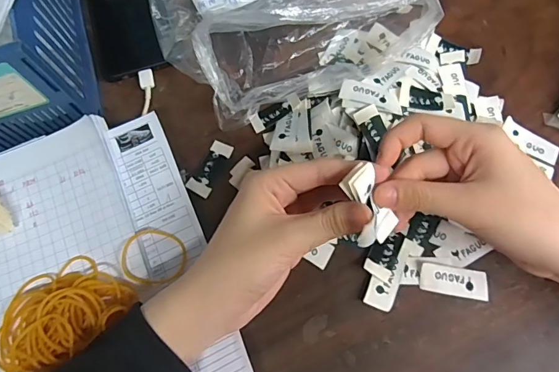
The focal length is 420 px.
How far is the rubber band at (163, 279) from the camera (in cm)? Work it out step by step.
Endpoints: (120, 257), (187, 257)
Actual size ≈ 4.7 cm
Size in the image = 187 − 120 = 67 px
Distance = focal length × actual size / size in the image = 420 × 4.7 / 67 = 29.5 cm
